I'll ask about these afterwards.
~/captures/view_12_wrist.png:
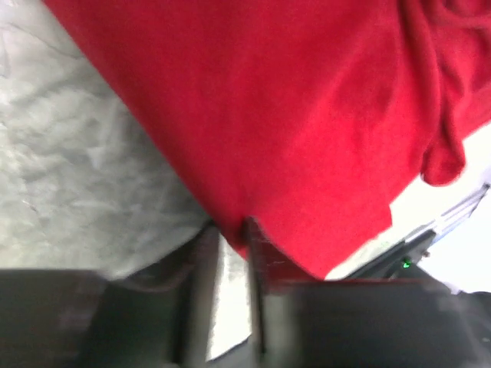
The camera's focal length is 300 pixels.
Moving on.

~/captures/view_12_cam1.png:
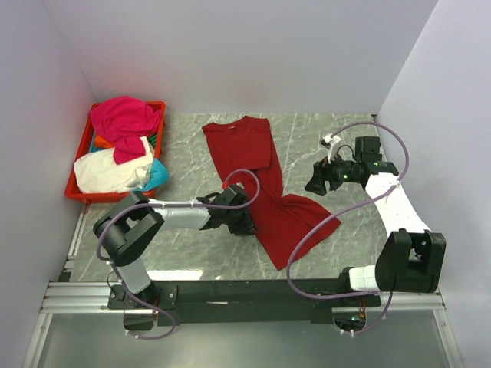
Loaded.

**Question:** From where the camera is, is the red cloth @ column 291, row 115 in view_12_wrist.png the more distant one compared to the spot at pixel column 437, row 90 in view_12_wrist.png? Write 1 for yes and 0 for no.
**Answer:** 0

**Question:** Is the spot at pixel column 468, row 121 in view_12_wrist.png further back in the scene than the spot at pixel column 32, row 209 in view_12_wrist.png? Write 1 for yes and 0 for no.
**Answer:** 1

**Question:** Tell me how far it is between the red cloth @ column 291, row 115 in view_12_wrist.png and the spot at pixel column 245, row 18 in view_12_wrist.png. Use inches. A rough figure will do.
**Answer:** 2 in

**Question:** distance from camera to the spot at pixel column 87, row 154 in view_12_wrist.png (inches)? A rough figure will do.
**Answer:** 4 in

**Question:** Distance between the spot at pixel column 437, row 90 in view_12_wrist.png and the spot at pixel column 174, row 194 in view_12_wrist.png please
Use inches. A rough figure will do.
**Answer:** 7 in

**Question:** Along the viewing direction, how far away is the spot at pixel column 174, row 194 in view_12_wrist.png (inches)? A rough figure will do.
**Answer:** 5 in

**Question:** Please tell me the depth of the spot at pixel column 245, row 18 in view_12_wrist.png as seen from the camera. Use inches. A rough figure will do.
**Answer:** 4 in

